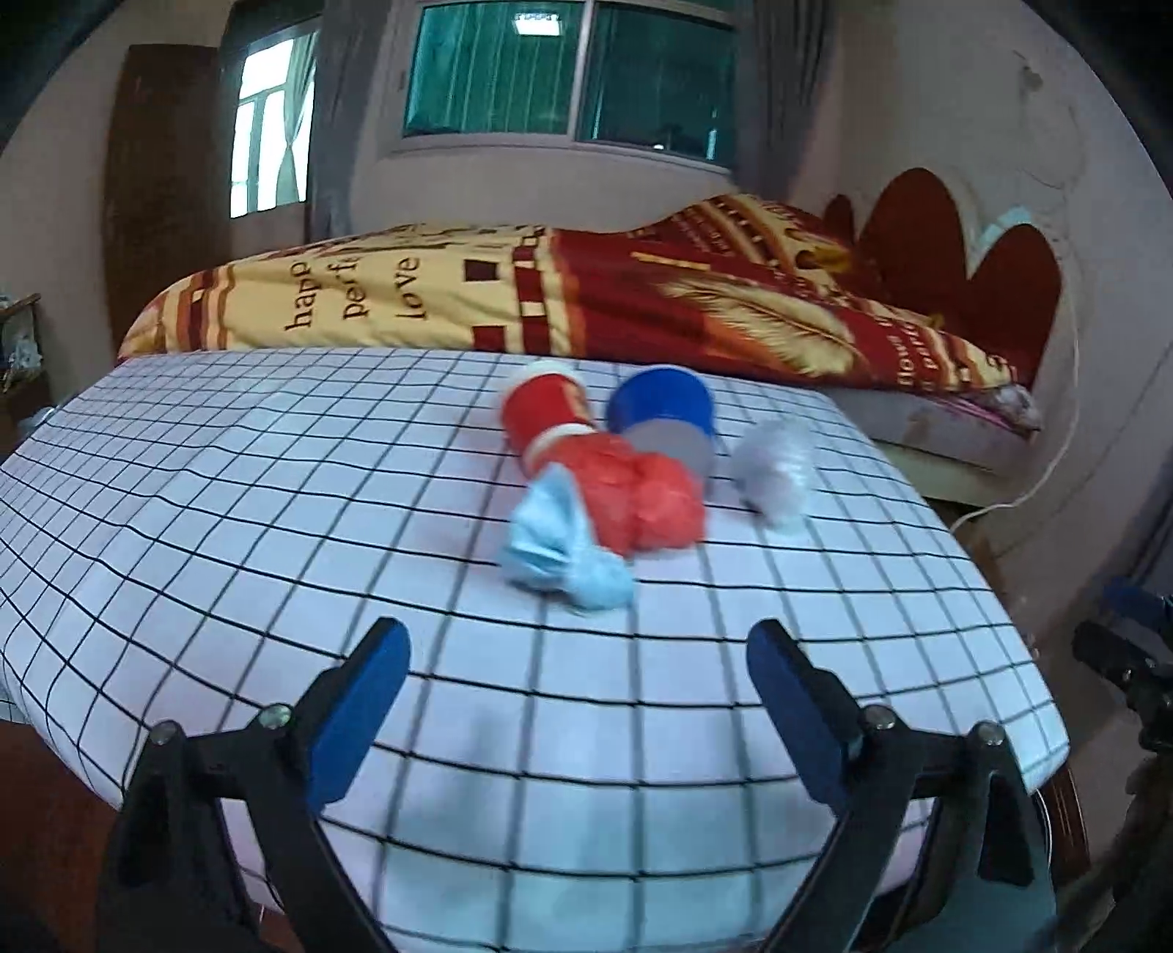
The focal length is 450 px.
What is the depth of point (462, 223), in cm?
166.6
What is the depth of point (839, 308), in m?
0.59
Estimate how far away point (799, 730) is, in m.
0.08
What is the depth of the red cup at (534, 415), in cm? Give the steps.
True size ≈ 6.4 cm
Endpoints: (507, 435), (581, 382)
Apparent size = √((581 − 507)² + (435 − 382)²) = 91 px
Depth = focal length × true size ÷ apparent size = 450 × 6.4 ÷ 91 = 31.6 cm
